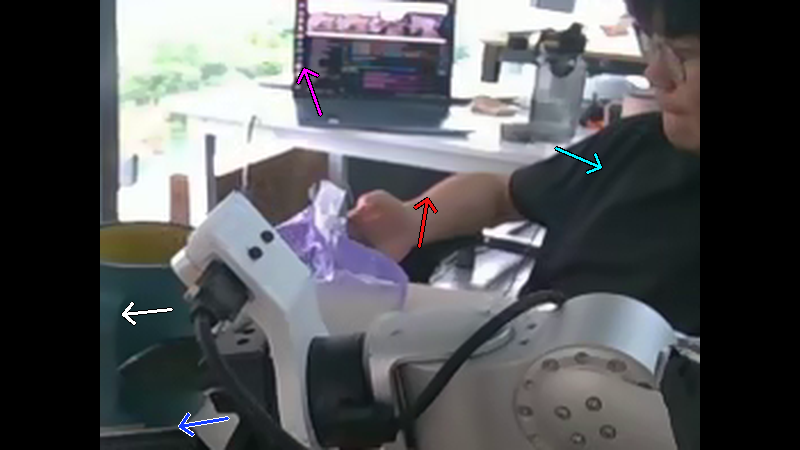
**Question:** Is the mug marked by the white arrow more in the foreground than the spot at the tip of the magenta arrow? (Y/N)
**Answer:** Y.

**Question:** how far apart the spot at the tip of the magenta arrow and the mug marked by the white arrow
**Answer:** 133.1 cm.

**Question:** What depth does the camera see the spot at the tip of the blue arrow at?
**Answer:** 39.2 cm.

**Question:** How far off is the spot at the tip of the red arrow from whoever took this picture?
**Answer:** 127.1 cm.

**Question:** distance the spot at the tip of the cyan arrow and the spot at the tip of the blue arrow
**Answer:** 86.3 cm.

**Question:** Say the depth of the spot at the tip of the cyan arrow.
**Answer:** 116.9 cm.

